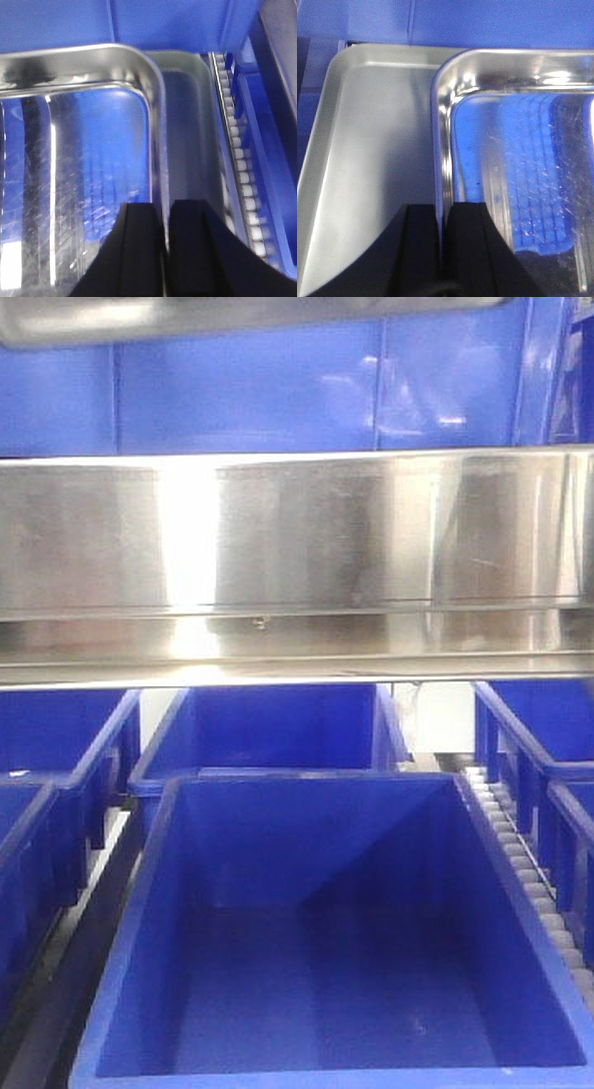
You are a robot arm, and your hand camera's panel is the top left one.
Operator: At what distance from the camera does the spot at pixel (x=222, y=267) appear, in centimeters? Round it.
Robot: 8 centimeters.
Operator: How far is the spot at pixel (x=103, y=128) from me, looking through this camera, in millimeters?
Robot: 295 millimeters.
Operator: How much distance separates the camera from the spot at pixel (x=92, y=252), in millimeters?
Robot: 265 millimeters.
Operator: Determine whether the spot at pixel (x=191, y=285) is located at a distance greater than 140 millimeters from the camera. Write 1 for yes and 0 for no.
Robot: 0
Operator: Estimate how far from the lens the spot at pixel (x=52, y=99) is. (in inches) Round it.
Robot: 12 inches.
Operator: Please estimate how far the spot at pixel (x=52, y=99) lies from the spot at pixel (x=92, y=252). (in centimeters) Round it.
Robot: 14 centimeters.
